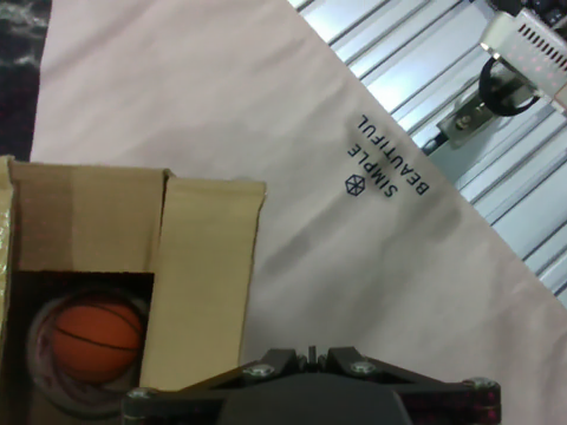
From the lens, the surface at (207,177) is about 43 centimeters away.
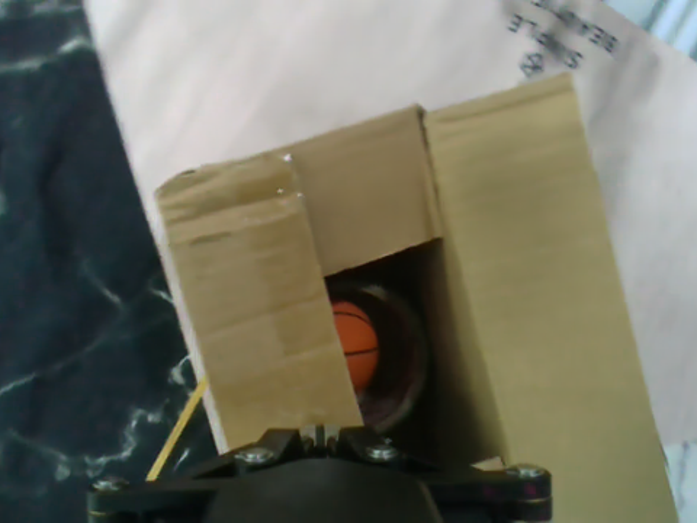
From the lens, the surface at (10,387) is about 37 centimeters away.
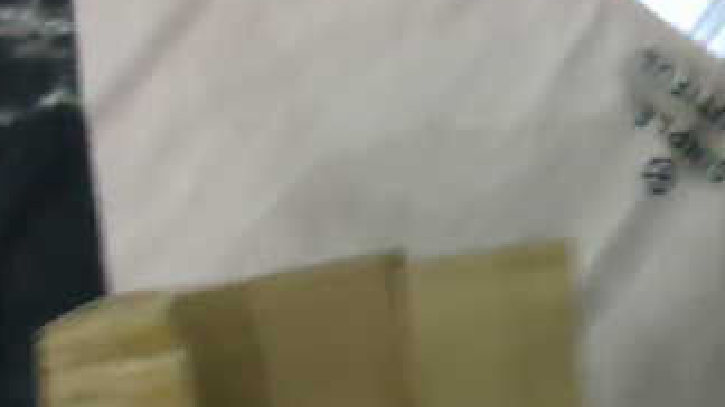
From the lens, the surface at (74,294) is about 50 centimeters away.
